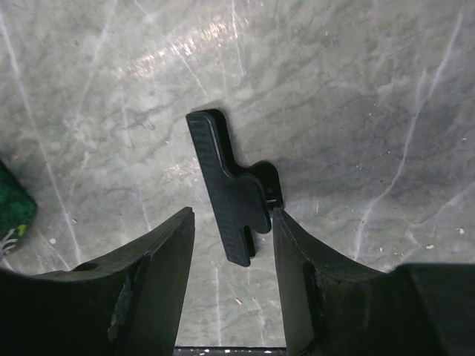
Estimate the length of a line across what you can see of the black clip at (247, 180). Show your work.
Real size ~ 4.2 cm
Opposite edges: (208, 192), (277, 172)
Apparent size = sqrt((277 - 208)**2 + (192 - 172)**2) = 72 px
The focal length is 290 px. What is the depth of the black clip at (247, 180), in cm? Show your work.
Distance from the camera = focal length * real size / apparent size = 290 * 4.2 / 72 = 16.9 cm
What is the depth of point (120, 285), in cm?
6.1
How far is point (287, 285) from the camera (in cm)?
9.7
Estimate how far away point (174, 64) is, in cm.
15.2
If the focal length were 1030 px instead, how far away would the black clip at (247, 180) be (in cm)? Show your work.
Distance from the camera = focal length * real size / apparent size = 1030 * 4.2 / 72 = 60.1 cm
